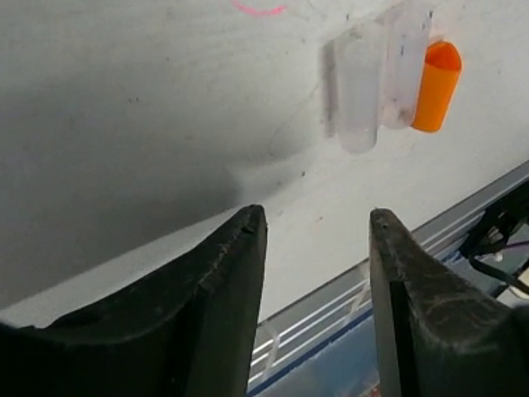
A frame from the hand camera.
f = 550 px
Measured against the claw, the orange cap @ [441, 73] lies right.
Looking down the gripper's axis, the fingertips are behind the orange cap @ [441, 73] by 3.7 cm.
